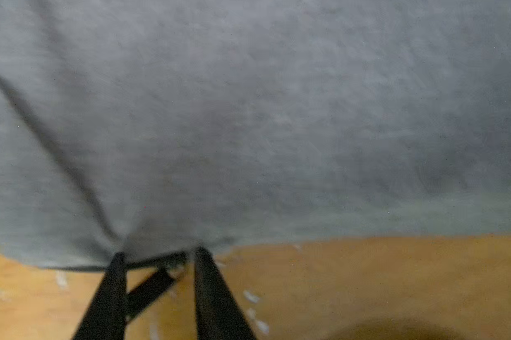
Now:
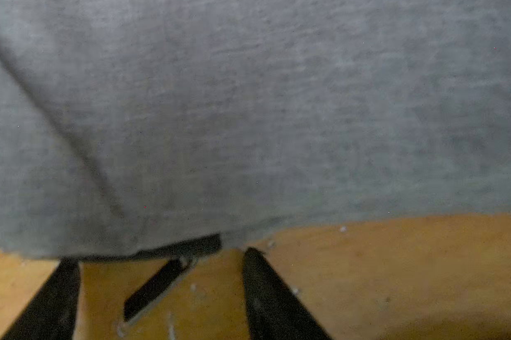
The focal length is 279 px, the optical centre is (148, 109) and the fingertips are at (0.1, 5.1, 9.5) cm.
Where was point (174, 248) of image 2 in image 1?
[150, 261]
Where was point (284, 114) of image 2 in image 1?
[234, 158]
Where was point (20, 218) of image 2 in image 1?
[33, 237]
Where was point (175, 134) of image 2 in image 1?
[152, 171]
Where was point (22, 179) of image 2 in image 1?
[35, 206]
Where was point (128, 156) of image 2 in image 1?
[116, 188]
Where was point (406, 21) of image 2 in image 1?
[332, 85]
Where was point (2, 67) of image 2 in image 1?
[19, 117]
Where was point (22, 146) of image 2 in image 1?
[35, 181]
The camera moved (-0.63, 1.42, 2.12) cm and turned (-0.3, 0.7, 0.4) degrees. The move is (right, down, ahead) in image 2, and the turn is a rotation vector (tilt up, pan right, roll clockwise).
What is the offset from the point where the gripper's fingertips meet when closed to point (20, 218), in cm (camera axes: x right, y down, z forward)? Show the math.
Match in image 1: (33, 237)
Lens distortion: small, but non-square pixels can throw off triangulation
Estimated depth ≈ 7.6 cm
Right of the camera ≈ -3.5 cm
Down from the camera ≈ 2.8 cm
Offset = (right, down, depth) − fingertips = (-3.5, 2.8, 7.6) − (0.1, 5.1, 9.5) = (-3.6, -2.3, -1.9) cm
Between the fingers? no
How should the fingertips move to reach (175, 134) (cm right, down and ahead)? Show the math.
Match in image 1: (152, 171)
Lens distortion: small
Corrected for the turn = (152, 171) rotated by (0.3, -0.7, -0.4) degrees = (149, 169)
Shift in y = 169 − 134 = 35 px
Pixels from centre = 169 − 109 = 60 px
Depth = (focal length × move down − pixels from centre × move ahead) ÷ shift = (279 × 1.42 − 60 × 2.12) ÷ 35 = (396.18 − 127.2) ÷ 35 = 268.98 ÷ 35 = 7.7 cm
Right of the camera = (x − centre x) × depth ÷ focal length = (175 − 148) × 7.7 ÷ 279 = 0.7 cm
Down from the camera = (y − centre y) × depth ÷ focal length = (134 − 109) × 7.7 ÷ 279 = 0.7 cm
Offset = (right, down, depth) − fingertips = (0.7, 0.7, 7.7) − (0.1, 5.1, 9.5) = (0.6, -4.4, -1.8) cm
Between the fingers? no
